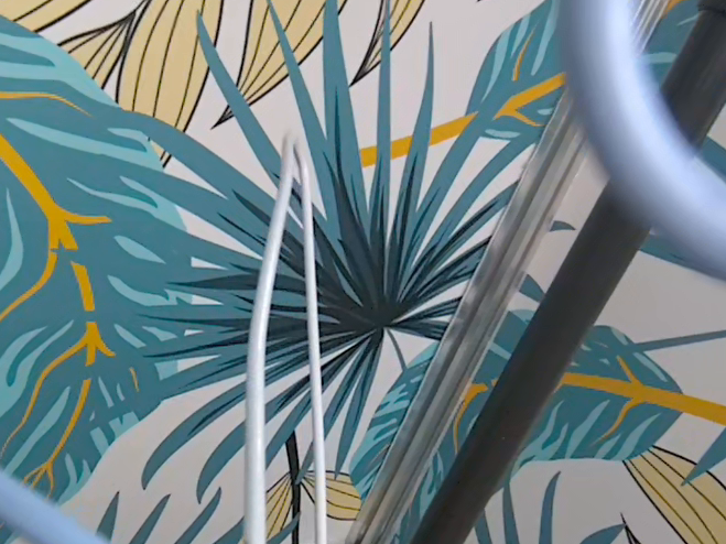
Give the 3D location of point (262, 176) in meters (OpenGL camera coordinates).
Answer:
(-0.081, 0.065, -0.583)

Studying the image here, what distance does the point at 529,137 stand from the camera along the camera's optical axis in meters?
0.747

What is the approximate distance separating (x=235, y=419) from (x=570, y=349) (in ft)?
1.384

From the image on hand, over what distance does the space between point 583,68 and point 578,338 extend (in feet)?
0.815

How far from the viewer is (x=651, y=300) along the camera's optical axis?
0.688 m

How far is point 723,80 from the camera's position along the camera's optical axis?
28.7cm

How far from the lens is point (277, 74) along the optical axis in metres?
0.554

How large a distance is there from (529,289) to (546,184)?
3.76 inches

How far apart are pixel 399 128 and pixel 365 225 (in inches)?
3.18

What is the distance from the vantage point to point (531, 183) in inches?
29.92

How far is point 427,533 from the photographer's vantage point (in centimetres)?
35.1

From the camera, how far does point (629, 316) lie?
701mm

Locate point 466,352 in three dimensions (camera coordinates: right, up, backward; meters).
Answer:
(0.103, -0.085, -0.803)

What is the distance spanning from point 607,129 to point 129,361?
0.543 metres

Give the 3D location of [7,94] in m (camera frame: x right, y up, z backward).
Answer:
(-0.217, 0.099, -0.440)

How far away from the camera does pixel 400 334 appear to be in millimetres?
771

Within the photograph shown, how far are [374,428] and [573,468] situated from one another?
0.686 ft

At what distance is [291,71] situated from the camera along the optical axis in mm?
560
